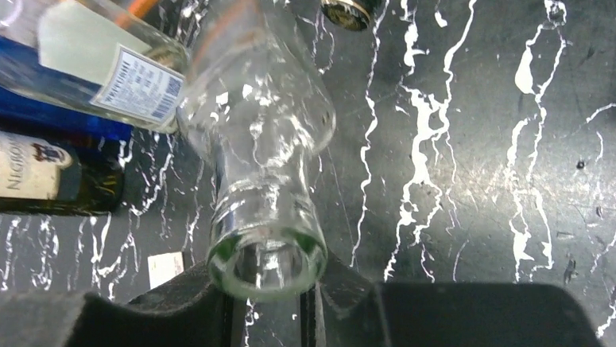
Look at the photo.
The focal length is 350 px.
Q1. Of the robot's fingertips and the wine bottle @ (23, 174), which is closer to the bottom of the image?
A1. The robot's fingertips

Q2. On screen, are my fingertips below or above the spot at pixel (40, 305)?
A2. Above

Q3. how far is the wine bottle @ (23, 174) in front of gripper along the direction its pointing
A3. Approx. 11.9cm

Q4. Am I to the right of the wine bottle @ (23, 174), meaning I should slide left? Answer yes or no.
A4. Yes

